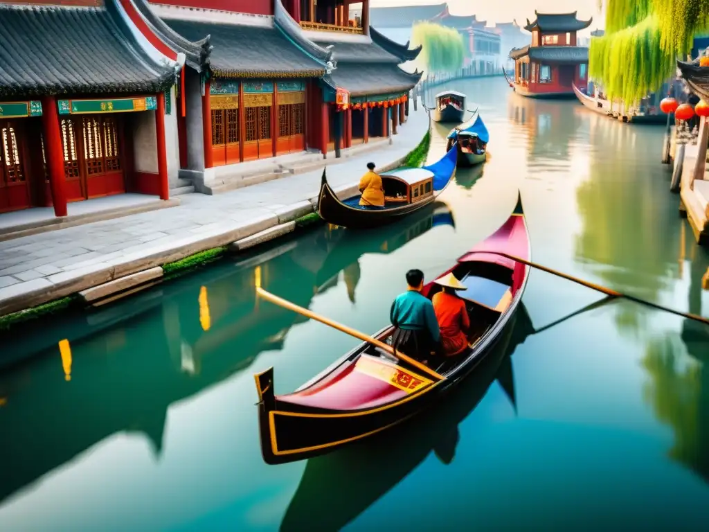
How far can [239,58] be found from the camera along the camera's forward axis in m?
16.2

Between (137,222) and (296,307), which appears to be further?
(137,222)

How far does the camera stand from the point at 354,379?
19.7 ft

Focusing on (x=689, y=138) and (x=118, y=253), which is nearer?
(x=118, y=253)

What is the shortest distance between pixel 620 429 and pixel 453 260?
592 cm

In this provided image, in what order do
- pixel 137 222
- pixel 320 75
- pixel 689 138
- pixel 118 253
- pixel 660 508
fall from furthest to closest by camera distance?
pixel 689 138 > pixel 320 75 > pixel 137 222 > pixel 118 253 > pixel 660 508

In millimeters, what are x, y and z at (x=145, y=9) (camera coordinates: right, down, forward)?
(-4385, -5371, 14164)

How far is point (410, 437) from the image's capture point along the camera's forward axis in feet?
21.0

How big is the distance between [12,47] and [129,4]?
2.92 m

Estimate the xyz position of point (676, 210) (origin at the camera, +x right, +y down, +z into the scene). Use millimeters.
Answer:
(7447, -1275, 15664)

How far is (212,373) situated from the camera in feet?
26.2

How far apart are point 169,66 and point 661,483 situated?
36.0ft

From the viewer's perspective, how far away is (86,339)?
8.60m

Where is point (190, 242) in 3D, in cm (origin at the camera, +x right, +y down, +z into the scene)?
(-267, -38, 1097)

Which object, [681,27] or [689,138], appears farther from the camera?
[689,138]

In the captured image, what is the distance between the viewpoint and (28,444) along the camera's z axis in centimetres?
637

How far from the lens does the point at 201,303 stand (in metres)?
10.0

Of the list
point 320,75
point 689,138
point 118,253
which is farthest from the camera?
point 689,138

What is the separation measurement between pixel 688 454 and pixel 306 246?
8.20 meters

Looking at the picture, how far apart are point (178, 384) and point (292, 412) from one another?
10.3ft

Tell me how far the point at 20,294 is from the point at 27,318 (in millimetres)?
324

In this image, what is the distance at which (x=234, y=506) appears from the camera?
17.9ft

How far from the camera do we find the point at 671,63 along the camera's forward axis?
24.2 m
